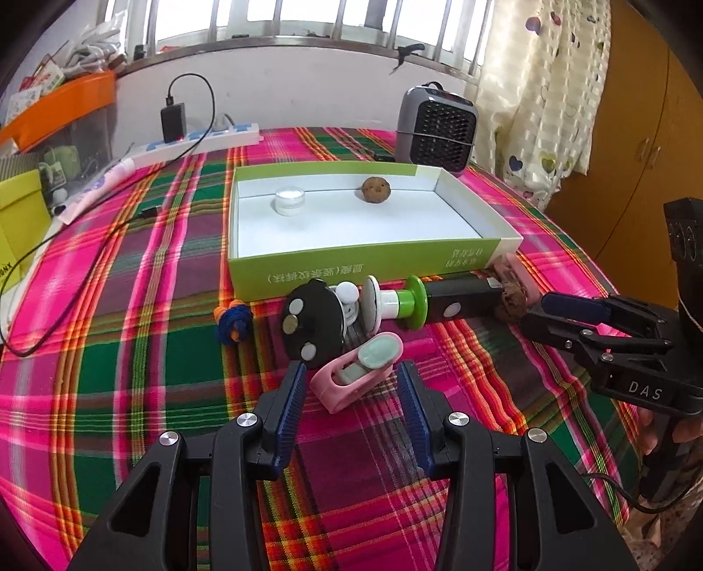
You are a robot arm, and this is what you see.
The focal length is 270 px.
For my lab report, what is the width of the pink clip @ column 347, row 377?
To grasp the pink clip @ column 347, row 377, the gripper must open about 2.0 centimetres.
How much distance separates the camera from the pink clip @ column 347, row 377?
The pink clip @ column 347, row 377 sits 12.2 centimetres from the camera.
